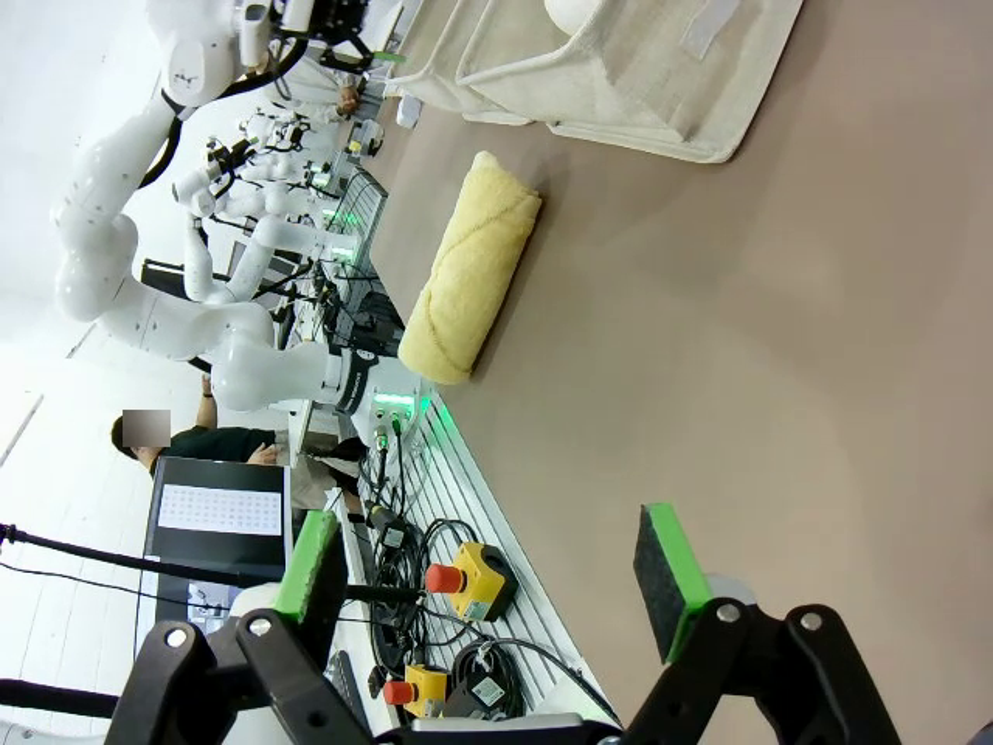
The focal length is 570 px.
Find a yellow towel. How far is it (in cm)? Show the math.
Location: (467, 264)
Edges: (429, 379), (511, 173)
Apparent size = √((511 − 429)² + (379 − 173)²) = 222 px
Real size ≈ 21.8 cm
Distance = focal length × real size / apparent size = 570 × 21.8 / 222 = 56.0 cm
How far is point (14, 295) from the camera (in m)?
3.721
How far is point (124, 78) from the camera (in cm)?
340.4
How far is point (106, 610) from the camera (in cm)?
220.3
